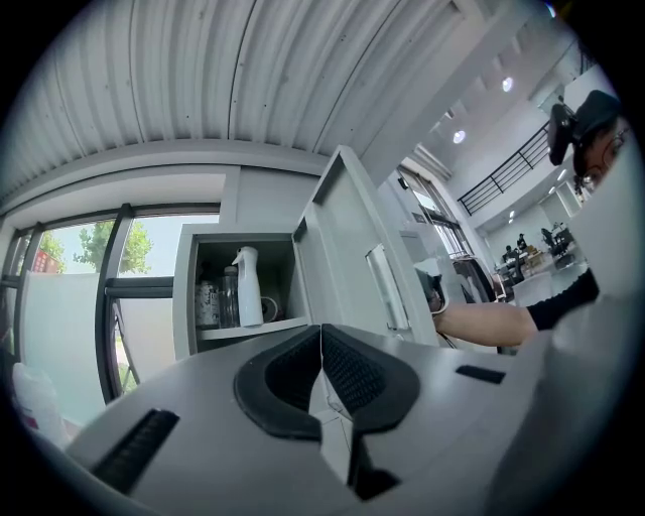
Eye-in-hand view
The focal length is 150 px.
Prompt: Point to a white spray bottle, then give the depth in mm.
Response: (249, 287), 338 mm

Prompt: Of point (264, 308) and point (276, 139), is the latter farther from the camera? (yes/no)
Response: Yes.

